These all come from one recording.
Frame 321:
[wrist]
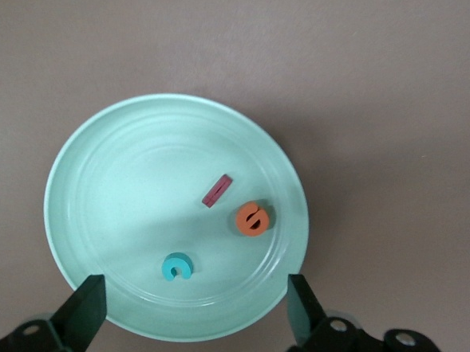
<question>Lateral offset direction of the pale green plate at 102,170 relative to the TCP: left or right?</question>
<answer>left</answer>
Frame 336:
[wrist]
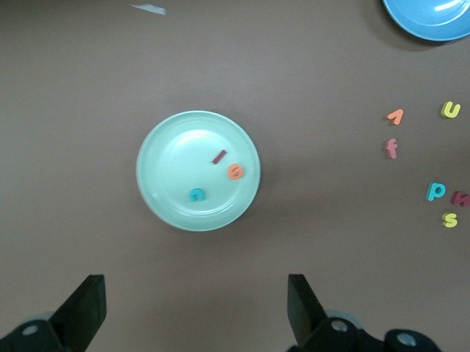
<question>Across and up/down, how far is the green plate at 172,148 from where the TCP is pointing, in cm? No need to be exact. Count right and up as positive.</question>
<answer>(-6, 6)</answer>
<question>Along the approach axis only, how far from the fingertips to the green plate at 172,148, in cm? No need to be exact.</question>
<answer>35</answer>
